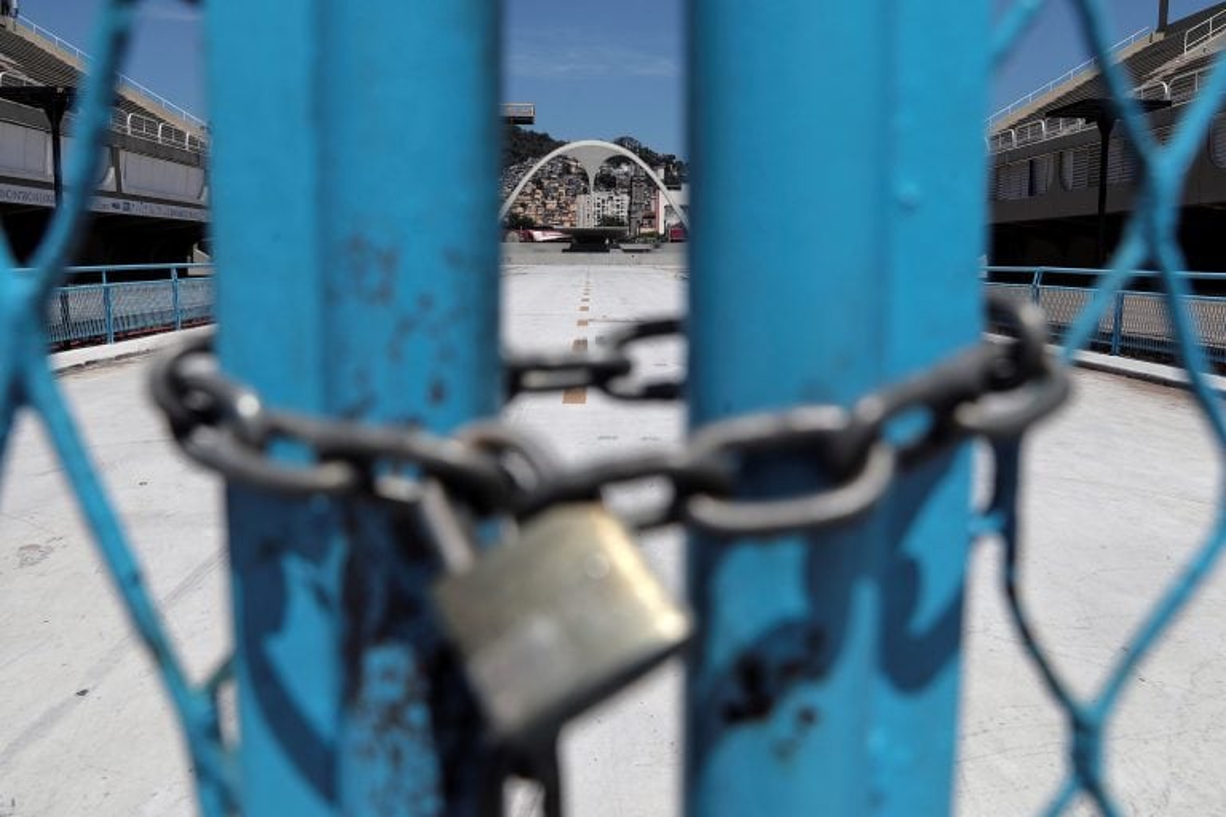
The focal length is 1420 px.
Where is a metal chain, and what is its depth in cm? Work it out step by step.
Location: (690, 469)
Endpoints: (185, 450), (1067, 393)
Apparent size = √((1067 - 185)² + (450 - 393)²) = 884 px
Real size ≈ 20.7 cm
Depth = focal length · real size / apparent size = 1420 · 20.7 / 884 = 33.3 cm
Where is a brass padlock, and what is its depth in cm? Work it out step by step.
Location: (556, 618)
Endpoints: (466, 672), (645, 567)
Apparent size = √((645 - 466)² + (672 - 567)²) = 208 px
Real size ≈ 4.8 cm
Depth = focal length · real size / apparent size = 1420 · 4.8 / 208 = 32.8 cm
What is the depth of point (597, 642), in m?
0.331
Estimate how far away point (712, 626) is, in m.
0.335
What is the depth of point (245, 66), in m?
0.336
